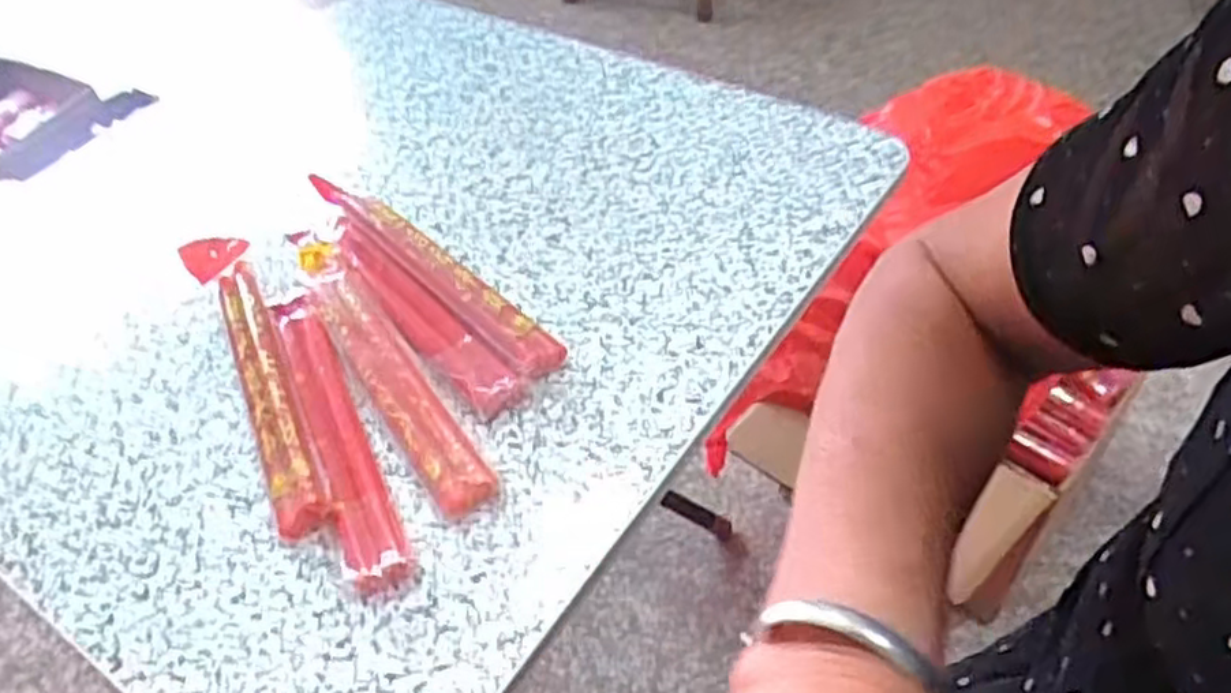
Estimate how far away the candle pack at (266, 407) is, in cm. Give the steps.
Opposite edges: (208, 237), (314, 530)
Physical size ≈ 21.6 cm
Size in pixels = √((314 - 208)² + (530 - 237)²) = 312 px
Focal length ≈ 920 px
Distance = focal length · physical size / size in pixels = 920 · 21.6 / 312 = 63.7 cm
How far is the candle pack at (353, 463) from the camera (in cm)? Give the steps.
Opposite edges: (283, 304), (388, 587)
Physical size ≈ 20.0 cm
Size in pixels = √((388 - 283)² + (587 - 304)²) = 302 px
Distance = focal length · physical size / size in pixels = 920 · 20.0 / 302 = 60.9 cm
